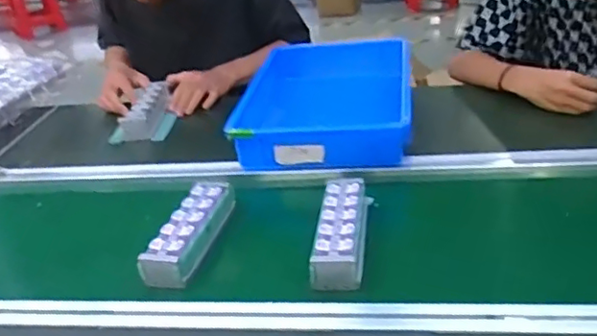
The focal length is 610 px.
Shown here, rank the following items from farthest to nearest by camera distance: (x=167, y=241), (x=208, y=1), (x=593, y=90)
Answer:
(x=208, y=1), (x=593, y=90), (x=167, y=241)

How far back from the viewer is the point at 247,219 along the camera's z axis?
1154mm

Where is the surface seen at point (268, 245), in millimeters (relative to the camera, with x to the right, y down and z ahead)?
(-58, 148, 1161)

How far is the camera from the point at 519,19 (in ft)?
4.404

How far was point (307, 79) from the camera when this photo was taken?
128.4cm

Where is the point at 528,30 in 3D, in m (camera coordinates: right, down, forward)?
(0.511, -0.306, 1.350)

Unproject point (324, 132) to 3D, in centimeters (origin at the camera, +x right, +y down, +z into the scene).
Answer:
(4.2, -5.8, 97.8)

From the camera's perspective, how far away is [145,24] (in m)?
1.498

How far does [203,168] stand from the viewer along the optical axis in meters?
1.034

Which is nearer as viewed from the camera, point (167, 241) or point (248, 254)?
point (167, 241)

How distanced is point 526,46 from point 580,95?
12.64 inches

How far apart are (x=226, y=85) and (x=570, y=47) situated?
772 mm

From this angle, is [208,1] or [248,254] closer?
[248,254]

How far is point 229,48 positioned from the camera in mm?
1521

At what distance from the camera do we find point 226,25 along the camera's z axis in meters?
1.468

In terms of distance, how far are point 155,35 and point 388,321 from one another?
105.9cm

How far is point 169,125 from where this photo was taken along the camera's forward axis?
1201 mm

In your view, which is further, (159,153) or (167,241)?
(159,153)

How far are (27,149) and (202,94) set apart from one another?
15.38 inches

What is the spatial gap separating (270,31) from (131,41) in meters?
0.355

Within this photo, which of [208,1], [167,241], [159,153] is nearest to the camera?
[167,241]

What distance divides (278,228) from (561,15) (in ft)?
2.602

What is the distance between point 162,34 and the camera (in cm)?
151.5
